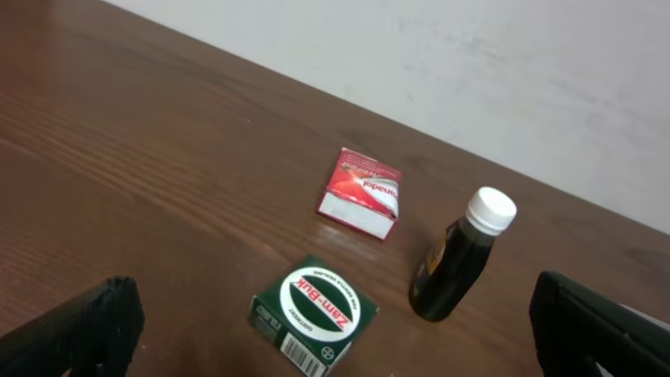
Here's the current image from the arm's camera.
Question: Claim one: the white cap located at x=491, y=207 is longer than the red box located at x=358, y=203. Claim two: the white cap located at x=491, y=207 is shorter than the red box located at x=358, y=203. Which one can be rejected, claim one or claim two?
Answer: claim one

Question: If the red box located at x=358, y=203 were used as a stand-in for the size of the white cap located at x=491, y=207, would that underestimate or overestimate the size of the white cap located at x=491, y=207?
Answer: overestimate

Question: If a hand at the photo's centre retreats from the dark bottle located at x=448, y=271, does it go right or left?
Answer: left

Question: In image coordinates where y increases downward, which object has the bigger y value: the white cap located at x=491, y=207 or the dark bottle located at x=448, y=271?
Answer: the dark bottle

